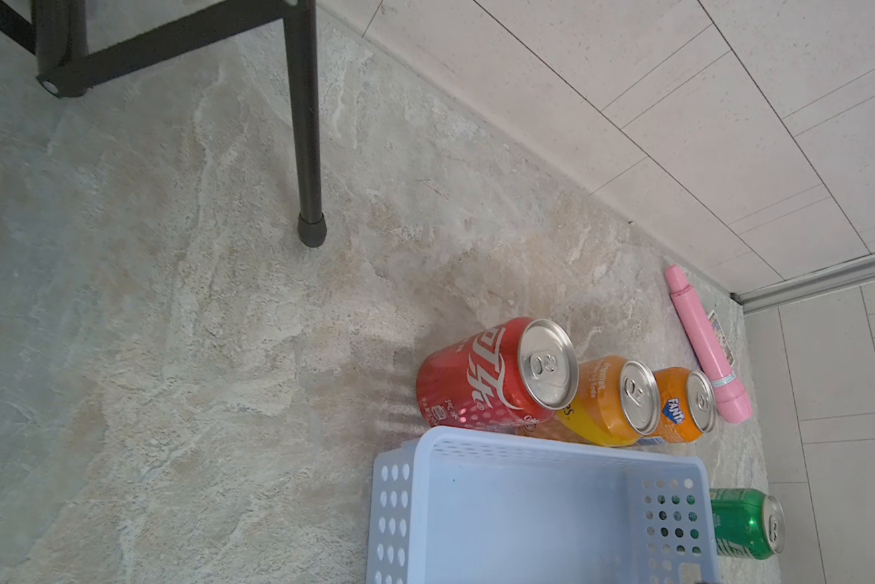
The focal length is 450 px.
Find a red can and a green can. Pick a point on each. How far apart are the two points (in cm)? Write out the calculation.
Red can: pixel (497, 383), depth ≈ 26.6 cm
Green can: pixel (745, 511), depth ≈ 43.3 cm
Difference across the image ≈ 27.8 cm
Depth difference = 43.3 - 26.6 = 16.7 cm
Straight-line distance = √(difference across the image² + depth difference²) = √(27.8² + 16.7²) = 32.4 cm
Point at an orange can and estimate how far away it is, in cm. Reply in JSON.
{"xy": [687, 422], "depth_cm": 37.9}
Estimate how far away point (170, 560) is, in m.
0.226
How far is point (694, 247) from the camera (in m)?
0.697
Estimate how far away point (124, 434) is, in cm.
22.5
